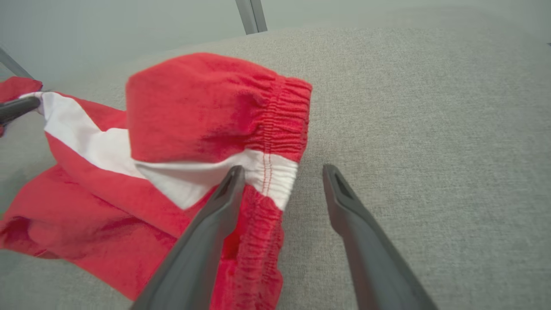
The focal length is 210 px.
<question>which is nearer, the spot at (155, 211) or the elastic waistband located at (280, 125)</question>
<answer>elastic waistband located at (280, 125)</answer>
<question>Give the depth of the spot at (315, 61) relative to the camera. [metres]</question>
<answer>0.236</answer>
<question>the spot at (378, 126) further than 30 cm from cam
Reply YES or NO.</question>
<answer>NO.</answer>
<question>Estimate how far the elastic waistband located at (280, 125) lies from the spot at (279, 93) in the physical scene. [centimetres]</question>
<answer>1.5</answer>
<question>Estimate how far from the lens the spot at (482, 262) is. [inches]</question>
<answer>4.1</answer>
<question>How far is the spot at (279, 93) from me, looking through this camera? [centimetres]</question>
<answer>9.4</answer>
